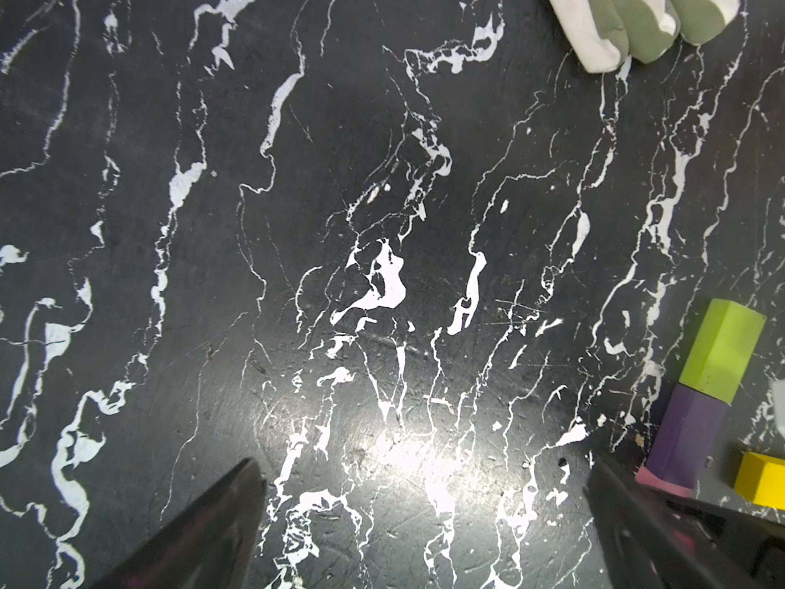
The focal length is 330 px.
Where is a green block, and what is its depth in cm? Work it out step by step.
Pixel: (730, 329)
Endpoints: (704, 393), (740, 305)
Span in the image = √((740 − 704)² + (393 − 305)²) = 95 px
Real span ≈ 6.0 cm
Depth = focal length × real span / span in the image = 330 × 6.0 / 95 = 20.8 cm
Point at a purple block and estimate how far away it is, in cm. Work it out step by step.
Pixel: (694, 417)
Endpoints: (667, 481), (703, 394)
Span in the image = √((703 − 667)² + (481 − 394)²) = 94 px
Real span ≈ 6.0 cm
Depth = focal length × real span / span in the image = 330 × 6.0 / 94 = 21.1 cm
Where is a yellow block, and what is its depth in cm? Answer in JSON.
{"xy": [779, 484], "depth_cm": 23.5}
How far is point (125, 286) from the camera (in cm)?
19.1
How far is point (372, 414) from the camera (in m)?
0.213
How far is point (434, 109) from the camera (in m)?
0.202
